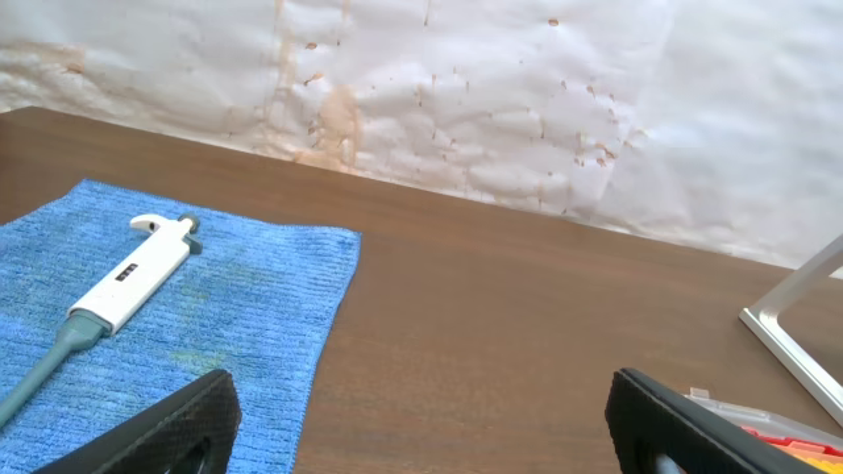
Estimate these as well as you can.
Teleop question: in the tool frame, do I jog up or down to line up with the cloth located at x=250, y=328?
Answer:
down
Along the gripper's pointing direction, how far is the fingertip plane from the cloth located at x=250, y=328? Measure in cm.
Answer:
approx. 18.1 cm
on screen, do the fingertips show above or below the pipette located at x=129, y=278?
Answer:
below
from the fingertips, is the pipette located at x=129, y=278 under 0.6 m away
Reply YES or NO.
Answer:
YES
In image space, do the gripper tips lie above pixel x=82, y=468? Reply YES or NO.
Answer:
YES
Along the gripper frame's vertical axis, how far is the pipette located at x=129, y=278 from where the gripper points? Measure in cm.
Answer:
down by 9.0 cm
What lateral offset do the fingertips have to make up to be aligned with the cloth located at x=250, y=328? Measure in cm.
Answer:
left by 13.6 cm
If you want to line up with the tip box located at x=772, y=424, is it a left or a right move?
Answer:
right
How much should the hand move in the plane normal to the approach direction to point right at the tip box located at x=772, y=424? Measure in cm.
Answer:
right by 28.6 cm, down by 22.1 cm
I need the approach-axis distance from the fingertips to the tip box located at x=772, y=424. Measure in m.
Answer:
approx. 0.194 m
